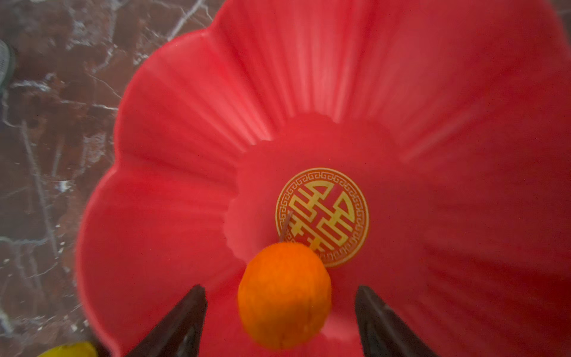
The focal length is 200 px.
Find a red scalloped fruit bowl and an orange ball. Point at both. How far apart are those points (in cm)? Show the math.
Red scalloped fruit bowl: pixel (415, 95), depth ≈ 11.7 cm
Orange ball: pixel (284, 289), depth ≈ 8.5 cm
Gap across the image ≈ 11.8 cm
Depth gap = 11.7 - 8.5 = 3.2 cm
Distance = sqrt(gap across the image^2 + depth gap^2) = sqrt(11.8^2 + 3.2^2) = 12.2 cm
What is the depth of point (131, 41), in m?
0.19
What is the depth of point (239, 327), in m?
0.12
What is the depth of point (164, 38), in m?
0.19
